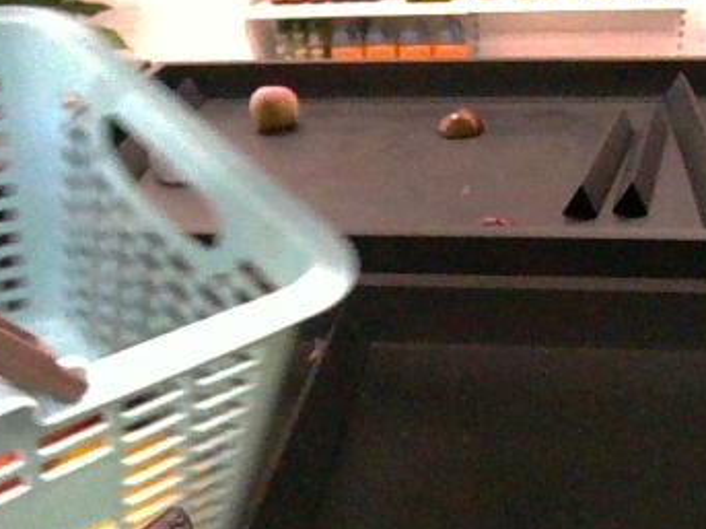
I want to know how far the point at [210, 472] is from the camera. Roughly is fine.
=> 0.36m
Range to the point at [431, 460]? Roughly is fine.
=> 0.69m
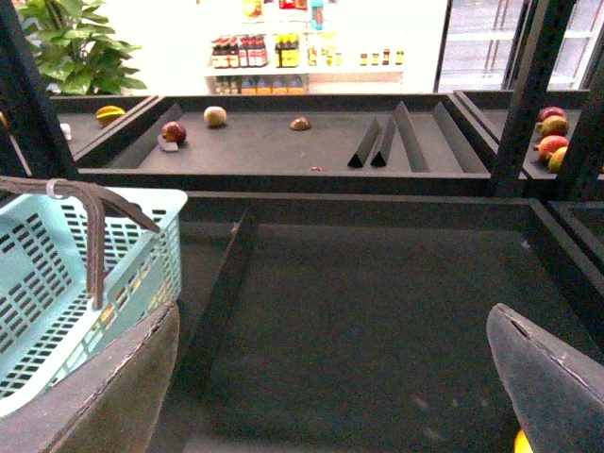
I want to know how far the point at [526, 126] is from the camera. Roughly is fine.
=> 0.74m
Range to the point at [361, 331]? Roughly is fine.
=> 0.60m
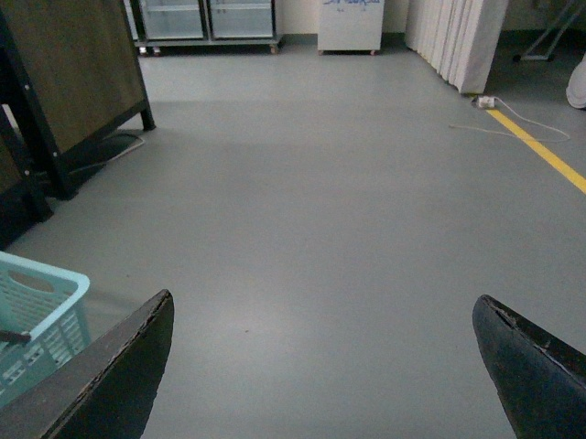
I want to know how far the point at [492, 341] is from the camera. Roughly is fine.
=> 0.09m
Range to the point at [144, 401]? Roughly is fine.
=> 0.08m
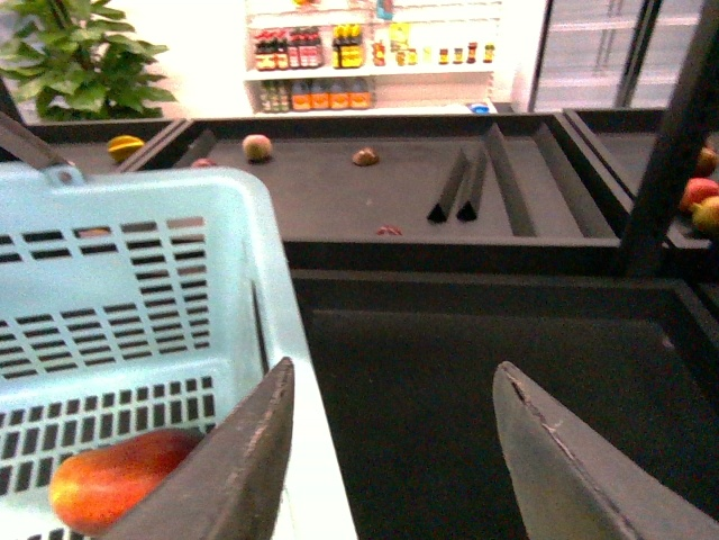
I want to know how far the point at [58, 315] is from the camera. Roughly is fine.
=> 0.34m
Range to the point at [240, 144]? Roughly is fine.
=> 1.46m
